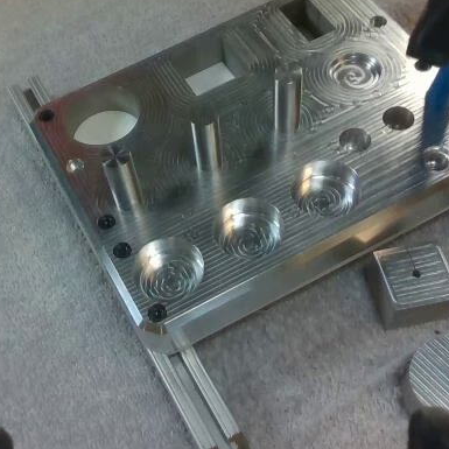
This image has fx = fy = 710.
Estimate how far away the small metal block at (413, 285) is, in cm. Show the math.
Physical size ~ 4.4 cm
Edge pixels: (406, 249), (420, 322)
Apparent size = sqrt((420 - 406)**2 + (322 - 249)**2) = 74 px
Depth = focal length * physical size / apparent size = 710 * 4.4 / 74 = 42.2 cm
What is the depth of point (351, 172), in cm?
41.7
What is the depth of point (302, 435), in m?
0.400
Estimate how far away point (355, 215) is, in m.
0.402
